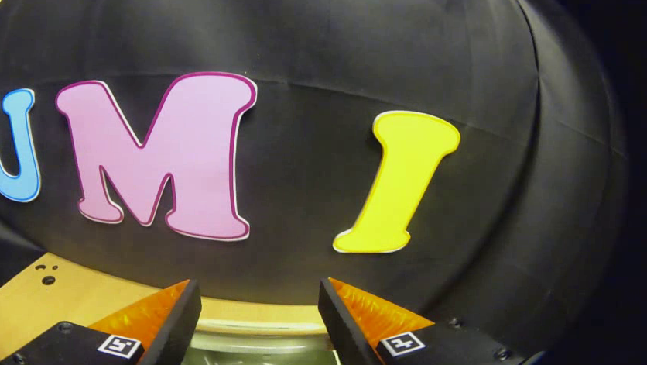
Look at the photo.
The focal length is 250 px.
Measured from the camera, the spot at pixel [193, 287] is 4.6 inches away.
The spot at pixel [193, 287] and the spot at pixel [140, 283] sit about 23.4 inches from each other.
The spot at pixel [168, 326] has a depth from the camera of 2.9 inches.
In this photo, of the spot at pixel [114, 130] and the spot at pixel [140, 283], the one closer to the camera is the spot at pixel [114, 130].
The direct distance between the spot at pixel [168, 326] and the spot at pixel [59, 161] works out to 18.7 inches.
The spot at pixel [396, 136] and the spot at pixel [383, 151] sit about 1.3 inches from each other.
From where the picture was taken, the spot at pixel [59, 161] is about 10.3 inches away.
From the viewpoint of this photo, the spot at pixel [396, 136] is 13.9 inches away.
